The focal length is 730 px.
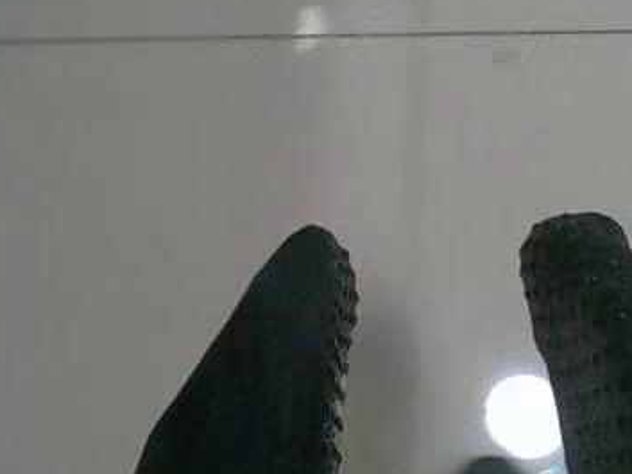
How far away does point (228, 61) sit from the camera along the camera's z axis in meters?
0.806

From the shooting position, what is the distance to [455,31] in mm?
753

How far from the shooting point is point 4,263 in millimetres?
835

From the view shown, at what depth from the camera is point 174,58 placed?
819mm

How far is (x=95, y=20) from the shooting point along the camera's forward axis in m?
0.847

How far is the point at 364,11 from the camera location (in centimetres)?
78.2

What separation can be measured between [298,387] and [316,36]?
756 millimetres

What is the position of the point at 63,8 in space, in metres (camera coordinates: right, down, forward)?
(-0.288, -0.264, 0.860)

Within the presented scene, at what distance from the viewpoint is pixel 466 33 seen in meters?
0.750

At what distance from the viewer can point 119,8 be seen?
33.20 inches

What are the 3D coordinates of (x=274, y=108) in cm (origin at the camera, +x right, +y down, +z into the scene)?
(-4.3, -13.8, 78.7)

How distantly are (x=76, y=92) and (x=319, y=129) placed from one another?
286 mm

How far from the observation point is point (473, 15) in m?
0.753

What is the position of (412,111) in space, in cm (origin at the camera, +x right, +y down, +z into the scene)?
(9.9, -12.9, 74.7)
